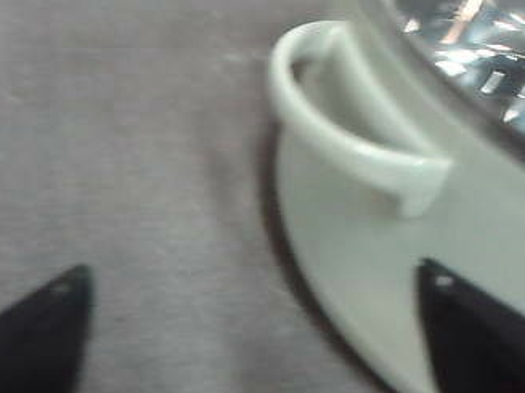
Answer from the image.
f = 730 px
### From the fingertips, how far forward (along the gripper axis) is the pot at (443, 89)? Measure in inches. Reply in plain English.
Roughly 3.3 in ahead of the tips.

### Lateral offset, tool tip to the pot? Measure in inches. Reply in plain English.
2.1 in to the right.

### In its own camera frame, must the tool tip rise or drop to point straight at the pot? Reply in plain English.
Move up in the image.

